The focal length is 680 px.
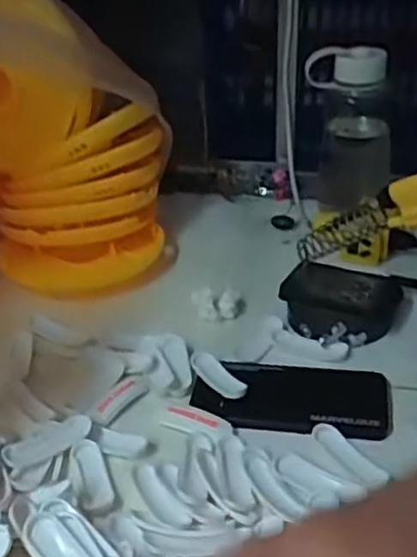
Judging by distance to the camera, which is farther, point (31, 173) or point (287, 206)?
point (287, 206)

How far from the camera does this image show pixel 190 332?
66.2 cm

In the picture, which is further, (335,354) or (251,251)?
(251,251)

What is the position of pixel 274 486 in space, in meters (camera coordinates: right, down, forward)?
(0.047, 0.148, 0.471)

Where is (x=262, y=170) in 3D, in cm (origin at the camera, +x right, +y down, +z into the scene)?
(7.1, -14.0, 90.7)

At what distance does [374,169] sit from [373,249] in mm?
173

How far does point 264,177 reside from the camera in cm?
89.6

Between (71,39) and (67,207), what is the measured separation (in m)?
0.159

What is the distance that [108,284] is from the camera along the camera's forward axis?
0.729m

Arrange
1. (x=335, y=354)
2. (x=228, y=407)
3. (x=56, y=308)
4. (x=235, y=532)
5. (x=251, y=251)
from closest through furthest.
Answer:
(x=235, y=532) < (x=228, y=407) < (x=335, y=354) < (x=56, y=308) < (x=251, y=251)

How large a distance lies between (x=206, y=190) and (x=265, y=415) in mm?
452

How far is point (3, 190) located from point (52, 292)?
131 millimetres

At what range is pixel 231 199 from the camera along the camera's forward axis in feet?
2.897

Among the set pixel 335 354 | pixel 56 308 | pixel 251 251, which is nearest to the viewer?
pixel 335 354

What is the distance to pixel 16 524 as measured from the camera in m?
0.415

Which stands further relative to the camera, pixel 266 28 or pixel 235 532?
pixel 266 28

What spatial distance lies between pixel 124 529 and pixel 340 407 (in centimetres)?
19.9

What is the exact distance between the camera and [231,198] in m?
0.885

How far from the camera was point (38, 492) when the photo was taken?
0.465 metres

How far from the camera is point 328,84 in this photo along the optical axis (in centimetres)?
74.7

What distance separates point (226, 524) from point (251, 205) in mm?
492

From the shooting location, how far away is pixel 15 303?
0.669 m

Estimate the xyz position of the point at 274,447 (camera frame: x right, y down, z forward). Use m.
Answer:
(0.050, 0.128, 0.504)
